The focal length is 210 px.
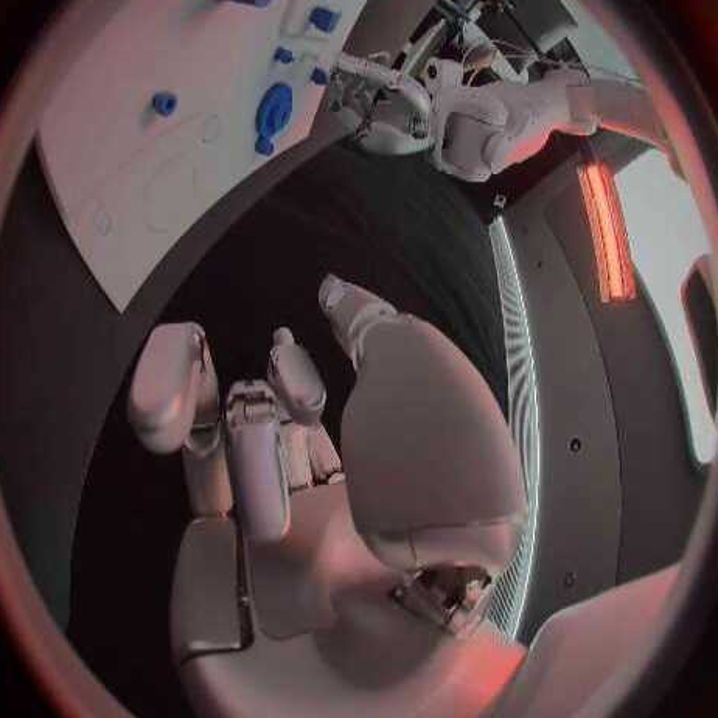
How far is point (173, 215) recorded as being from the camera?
5.48 inches

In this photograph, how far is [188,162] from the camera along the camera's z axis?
12.0cm

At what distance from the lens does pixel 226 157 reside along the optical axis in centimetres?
16.4

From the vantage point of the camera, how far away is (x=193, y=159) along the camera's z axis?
123mm

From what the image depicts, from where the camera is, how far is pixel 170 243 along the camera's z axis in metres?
0.155
